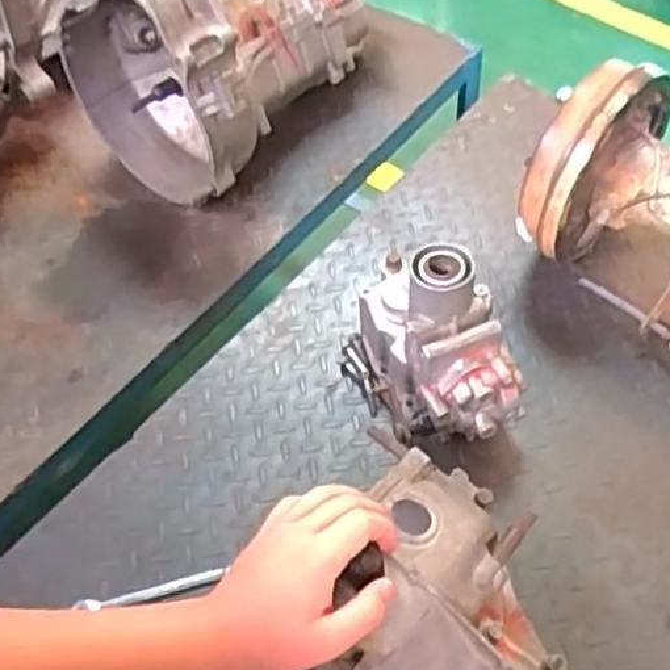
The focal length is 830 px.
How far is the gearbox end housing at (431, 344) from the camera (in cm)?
89.5
